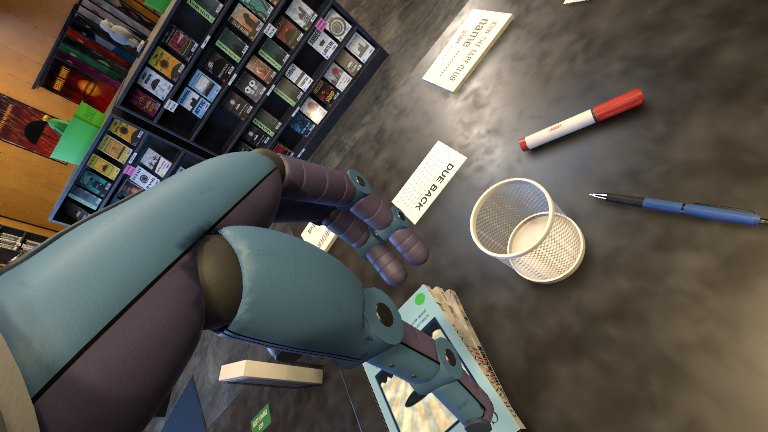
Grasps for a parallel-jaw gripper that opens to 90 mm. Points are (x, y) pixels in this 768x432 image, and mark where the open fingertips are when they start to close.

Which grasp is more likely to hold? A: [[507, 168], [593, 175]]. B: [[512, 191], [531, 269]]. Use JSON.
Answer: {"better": "B", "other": "misses"}

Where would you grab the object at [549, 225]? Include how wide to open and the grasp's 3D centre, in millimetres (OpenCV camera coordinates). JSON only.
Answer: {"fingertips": [[490, 259], [553, 194]], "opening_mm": 90, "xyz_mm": [139, 12, 368]}

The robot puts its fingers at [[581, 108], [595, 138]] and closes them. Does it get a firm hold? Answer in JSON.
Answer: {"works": true}

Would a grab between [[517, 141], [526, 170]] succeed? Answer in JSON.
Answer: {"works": false, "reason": "off_balance"}

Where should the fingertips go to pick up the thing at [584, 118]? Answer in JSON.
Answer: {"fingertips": [[577, 110], [583, 141]]}

